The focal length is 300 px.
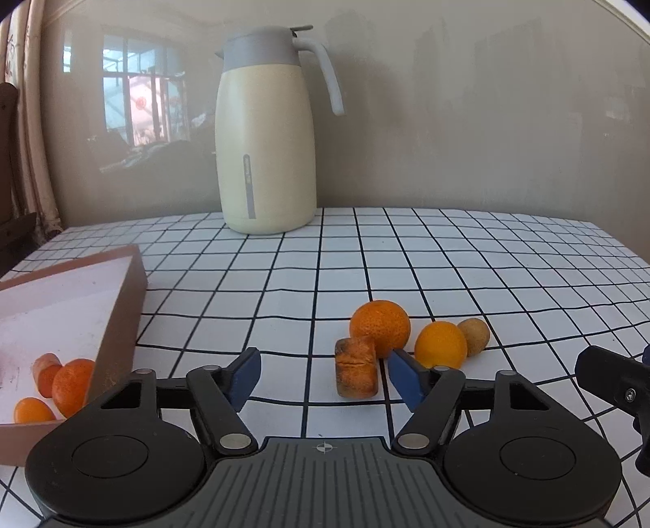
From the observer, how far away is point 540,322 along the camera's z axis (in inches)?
8.48

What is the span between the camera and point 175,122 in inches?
16.90

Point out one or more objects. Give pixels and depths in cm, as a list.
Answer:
- brown round fruit [473,336]: 18.1 cm
- tall cream jug [266,134]: 32.0 cm
- brown box [122,325]: 18.1 cm

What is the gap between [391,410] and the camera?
160 mm

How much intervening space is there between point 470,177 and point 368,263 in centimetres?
29.8

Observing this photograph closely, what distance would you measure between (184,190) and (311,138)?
0.268 m

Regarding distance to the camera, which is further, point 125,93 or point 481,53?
point 125,93

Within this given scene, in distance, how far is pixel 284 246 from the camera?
352 mm

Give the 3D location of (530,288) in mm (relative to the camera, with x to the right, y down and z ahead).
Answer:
(210, 7, 260)

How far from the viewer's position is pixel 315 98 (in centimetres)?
40.8

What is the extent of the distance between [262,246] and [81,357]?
235 millimetres

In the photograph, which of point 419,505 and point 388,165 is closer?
point 419,505

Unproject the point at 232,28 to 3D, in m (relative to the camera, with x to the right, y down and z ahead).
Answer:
(-0.151, -0.411, 0.348)

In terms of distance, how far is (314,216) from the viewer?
0.434m

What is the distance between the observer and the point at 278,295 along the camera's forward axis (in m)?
0.265

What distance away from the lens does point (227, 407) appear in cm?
7.4

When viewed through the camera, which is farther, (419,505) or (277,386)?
(277,386)

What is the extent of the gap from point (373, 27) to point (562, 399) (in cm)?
52.0
